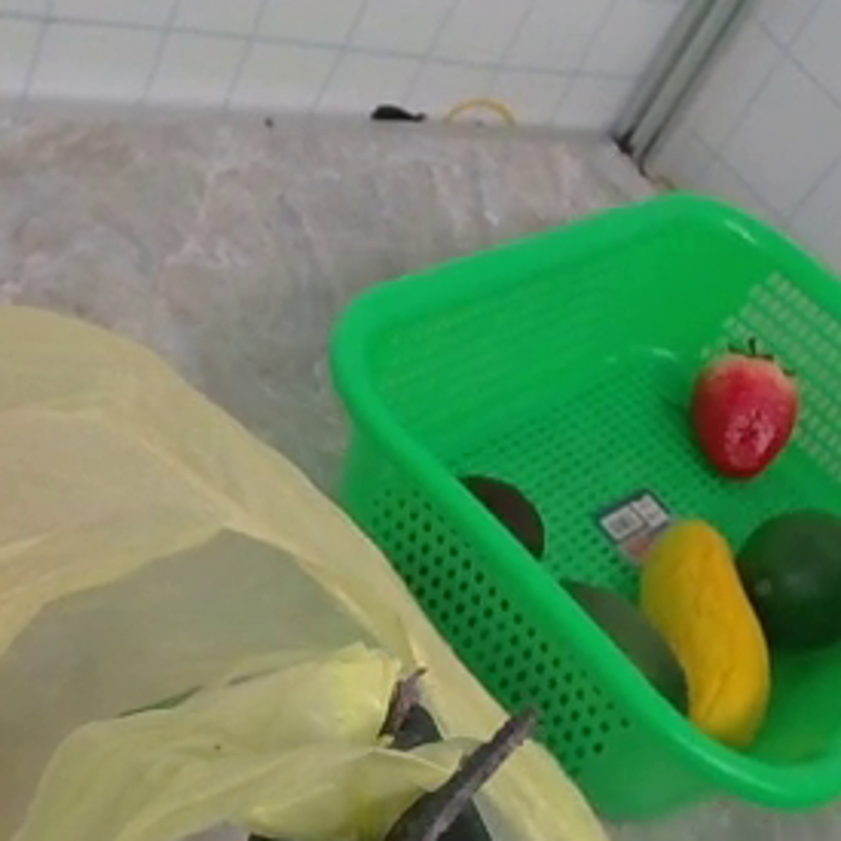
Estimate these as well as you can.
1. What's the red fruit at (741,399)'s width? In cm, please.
6.2 cm
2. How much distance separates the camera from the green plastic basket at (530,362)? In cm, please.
62.9 cm
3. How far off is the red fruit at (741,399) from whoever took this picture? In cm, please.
66.7 cm
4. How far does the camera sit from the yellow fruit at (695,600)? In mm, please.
532 mm
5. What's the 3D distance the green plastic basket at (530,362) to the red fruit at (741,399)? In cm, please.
13.1 cm
